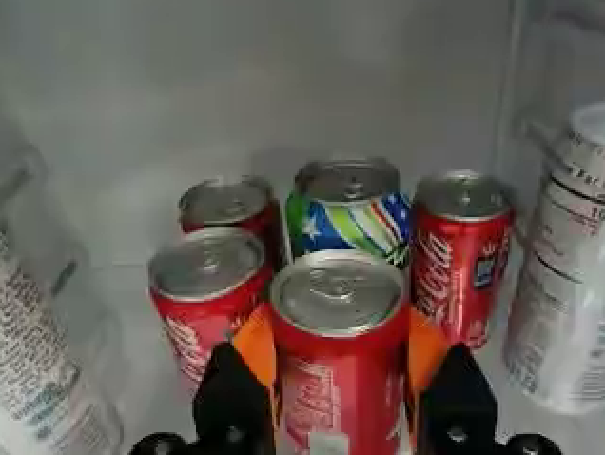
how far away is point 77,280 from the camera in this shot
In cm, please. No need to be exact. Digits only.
41

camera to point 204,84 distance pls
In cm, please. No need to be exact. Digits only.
37

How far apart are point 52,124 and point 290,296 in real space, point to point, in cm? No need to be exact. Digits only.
30

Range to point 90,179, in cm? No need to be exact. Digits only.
40

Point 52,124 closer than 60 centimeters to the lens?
yes

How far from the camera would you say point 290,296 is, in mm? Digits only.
178

